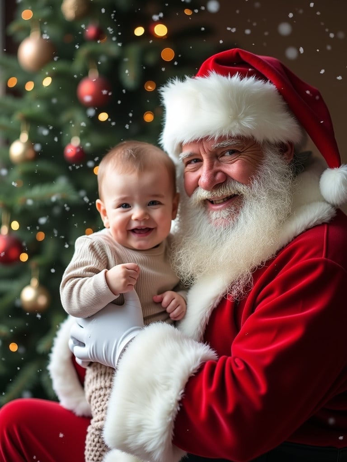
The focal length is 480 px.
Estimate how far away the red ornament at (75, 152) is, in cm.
262.3
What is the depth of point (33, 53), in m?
2.758
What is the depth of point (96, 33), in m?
2.660
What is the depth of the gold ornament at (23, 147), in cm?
281.6
